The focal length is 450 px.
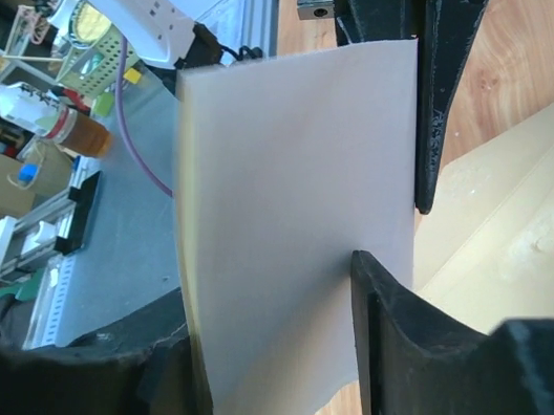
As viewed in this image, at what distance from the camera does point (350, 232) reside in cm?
13.7

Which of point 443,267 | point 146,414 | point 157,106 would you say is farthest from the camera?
point 157,106

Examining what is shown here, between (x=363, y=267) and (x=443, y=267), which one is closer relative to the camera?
(x=363, y=267)

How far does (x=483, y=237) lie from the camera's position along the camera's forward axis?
0.347 m

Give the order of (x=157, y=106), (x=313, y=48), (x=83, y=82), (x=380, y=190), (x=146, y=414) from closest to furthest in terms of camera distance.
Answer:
(x=146, y=414)
(x=380, y=190)
(x=313, y=48)
(x=157, y=106)
(x=83, y=82)

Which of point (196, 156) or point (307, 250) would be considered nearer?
point (196, 156)

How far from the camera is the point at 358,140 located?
5.13 inches

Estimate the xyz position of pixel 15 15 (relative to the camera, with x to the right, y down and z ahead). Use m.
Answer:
(-2.390, -1.769, 4.320)

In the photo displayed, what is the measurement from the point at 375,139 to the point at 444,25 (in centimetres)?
4.1

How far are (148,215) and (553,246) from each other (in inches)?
22.87

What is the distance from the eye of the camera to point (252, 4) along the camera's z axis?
0.776 meters

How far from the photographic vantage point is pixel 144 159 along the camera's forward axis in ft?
2.691

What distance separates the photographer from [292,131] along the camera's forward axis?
11.0cm

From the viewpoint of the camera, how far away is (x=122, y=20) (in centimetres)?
47.6

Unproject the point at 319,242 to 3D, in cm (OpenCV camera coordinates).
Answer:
(1.2, 1.0, 12.8)

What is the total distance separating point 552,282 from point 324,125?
0.268 meters

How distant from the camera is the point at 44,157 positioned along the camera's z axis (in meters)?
3.151

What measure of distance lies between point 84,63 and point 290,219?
0.995 m

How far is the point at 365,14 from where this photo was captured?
0.442ft

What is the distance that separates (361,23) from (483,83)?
0.316 meters

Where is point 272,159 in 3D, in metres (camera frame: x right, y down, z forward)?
(-0.001, -0.011, 0.107)

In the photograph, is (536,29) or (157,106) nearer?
(536,29)

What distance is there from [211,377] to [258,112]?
0.063m
